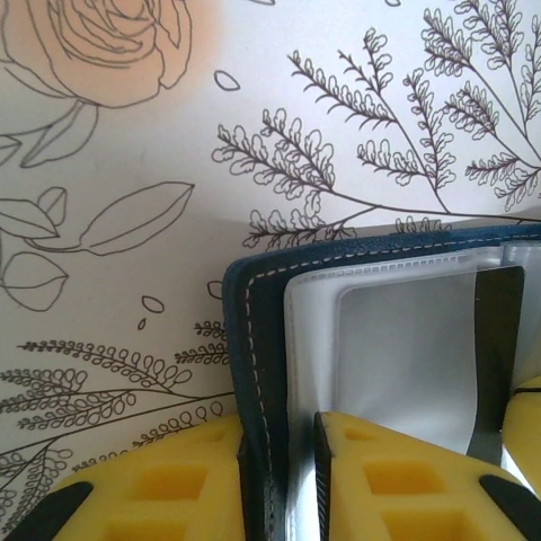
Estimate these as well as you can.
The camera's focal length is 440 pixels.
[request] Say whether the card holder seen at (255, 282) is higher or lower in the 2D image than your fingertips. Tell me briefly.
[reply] The card holder seen at (255, 282) is higher in the 2D image.
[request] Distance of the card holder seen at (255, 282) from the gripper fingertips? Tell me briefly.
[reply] roughly 3.6 cm
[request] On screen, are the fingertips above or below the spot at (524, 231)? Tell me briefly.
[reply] In the picture, the fingertips are below the spot at (524, 231).
